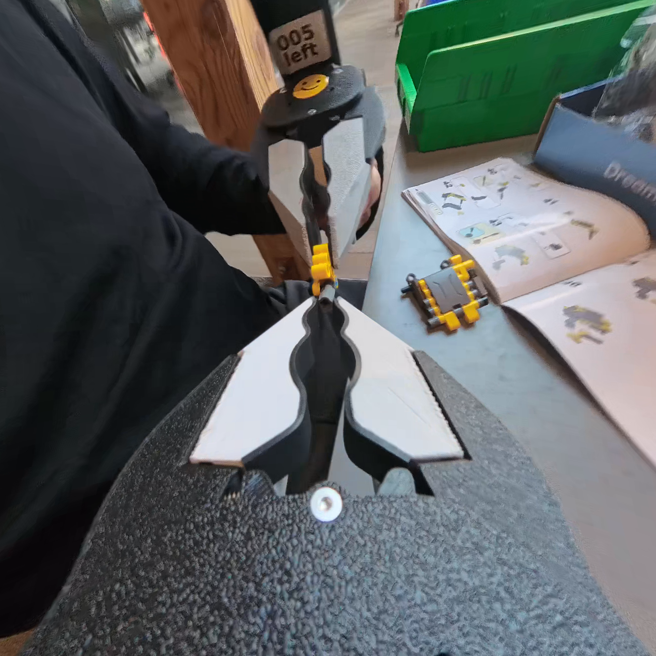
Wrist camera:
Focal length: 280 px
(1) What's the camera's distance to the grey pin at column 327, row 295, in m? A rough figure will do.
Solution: I'd say 0.14 m.
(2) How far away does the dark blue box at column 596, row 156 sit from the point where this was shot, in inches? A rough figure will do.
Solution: Approximately 10 in.
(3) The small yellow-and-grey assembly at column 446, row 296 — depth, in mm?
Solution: About 217 mm.
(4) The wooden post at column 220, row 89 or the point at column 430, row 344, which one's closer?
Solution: Pretty sure it's the point at column 430, row 344.
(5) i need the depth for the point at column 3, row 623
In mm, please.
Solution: Roughly 163 mm from the viewpoint.
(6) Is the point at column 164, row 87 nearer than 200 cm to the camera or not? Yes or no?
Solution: No
